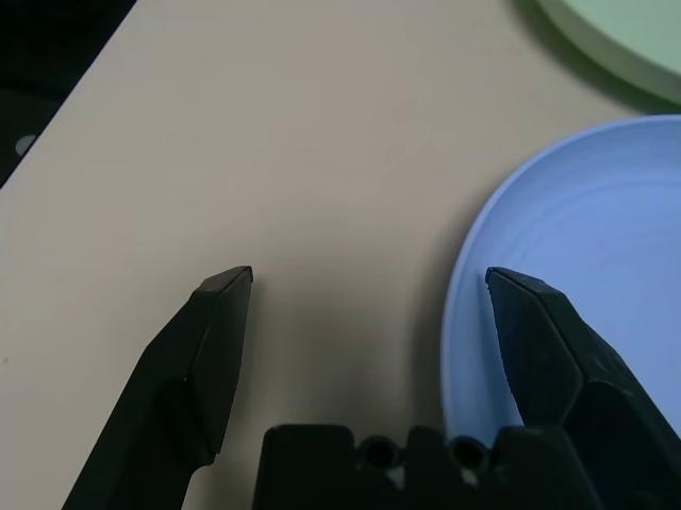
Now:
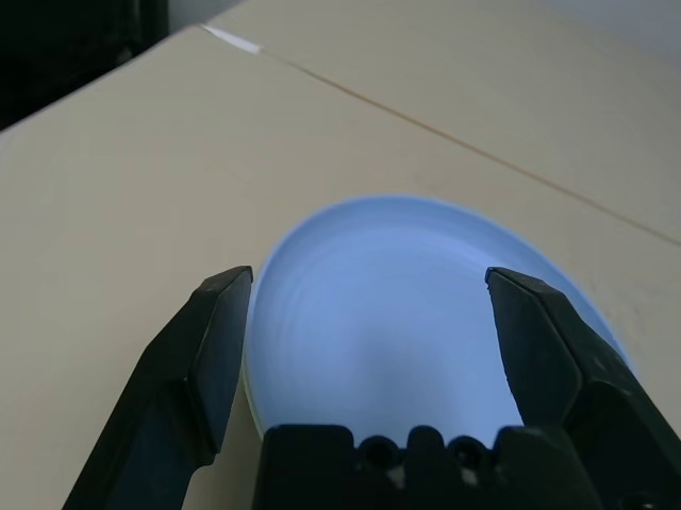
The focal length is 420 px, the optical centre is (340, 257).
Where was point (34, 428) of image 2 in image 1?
[381, 91]
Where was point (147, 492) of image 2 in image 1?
on the gripper
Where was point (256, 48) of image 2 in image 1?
out of view
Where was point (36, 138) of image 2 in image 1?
out of view
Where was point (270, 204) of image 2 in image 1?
out of view
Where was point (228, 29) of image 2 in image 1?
out of view
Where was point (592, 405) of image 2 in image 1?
on the gripper
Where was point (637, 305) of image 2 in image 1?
out of view
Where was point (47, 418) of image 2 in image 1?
[385, 84]
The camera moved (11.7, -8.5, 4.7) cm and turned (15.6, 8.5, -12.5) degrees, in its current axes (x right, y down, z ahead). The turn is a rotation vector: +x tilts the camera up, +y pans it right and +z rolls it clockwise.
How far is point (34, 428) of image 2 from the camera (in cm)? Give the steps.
In image 1: (381, 91)
Lens distortion: small
Corrected for the turn = (381, 91) rotated by (-15.6, -8.5, 12.5) degrees = (339, 218)
Disparity in x = 339 - 34 = 305 px
Pixels from centre = 339 - 340 = -1 px
Depth = (focal length * move right - pixels from centre * move ahead) / disparity = (420 * 11.7 - (-1) * 4.7) / 305 = (4914 - (-4.7)) / 305 = 4918.7 / 305 = 16.1 cm
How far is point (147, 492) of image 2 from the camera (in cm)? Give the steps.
In image 1: it moves with the camera, so can't triangulate
Depth by eye ~ 6.9 cm
